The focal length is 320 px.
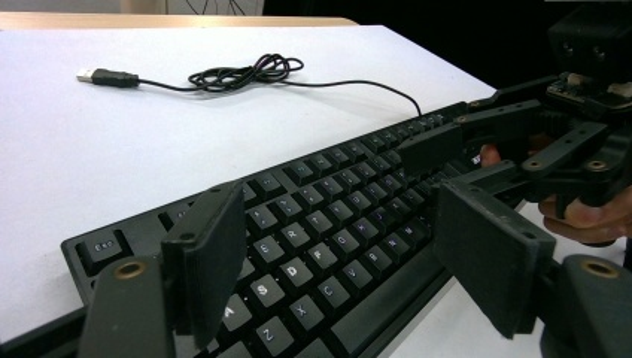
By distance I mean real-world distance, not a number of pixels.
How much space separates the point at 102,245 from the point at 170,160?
9.3 centimetres

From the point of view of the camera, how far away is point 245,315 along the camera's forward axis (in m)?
0.15

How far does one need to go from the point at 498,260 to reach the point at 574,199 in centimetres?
14.0

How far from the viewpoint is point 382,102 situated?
394 millimetres

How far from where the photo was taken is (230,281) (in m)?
0.09

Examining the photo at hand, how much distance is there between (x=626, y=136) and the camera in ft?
0.50

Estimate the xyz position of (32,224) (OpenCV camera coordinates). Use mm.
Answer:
(-151, 24, 171)

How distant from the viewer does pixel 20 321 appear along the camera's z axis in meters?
0.14

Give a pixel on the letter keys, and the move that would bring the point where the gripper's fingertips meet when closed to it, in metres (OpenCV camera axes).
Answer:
[321,220], offset (-0.006, 0.017, 0.084)

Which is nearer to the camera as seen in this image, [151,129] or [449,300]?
[449,300]

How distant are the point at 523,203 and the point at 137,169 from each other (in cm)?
33.2

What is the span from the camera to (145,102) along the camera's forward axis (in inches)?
10.80

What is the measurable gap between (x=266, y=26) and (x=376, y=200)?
400mm

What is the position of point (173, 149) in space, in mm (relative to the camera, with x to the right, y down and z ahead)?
(-106, -22, 241)

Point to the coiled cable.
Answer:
(246,76)

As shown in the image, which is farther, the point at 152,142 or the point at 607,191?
the point at 152,142

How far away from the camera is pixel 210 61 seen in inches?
14.03

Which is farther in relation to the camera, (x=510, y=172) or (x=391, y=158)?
(x=391, y=158)

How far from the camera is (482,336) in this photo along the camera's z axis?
193 millimetres
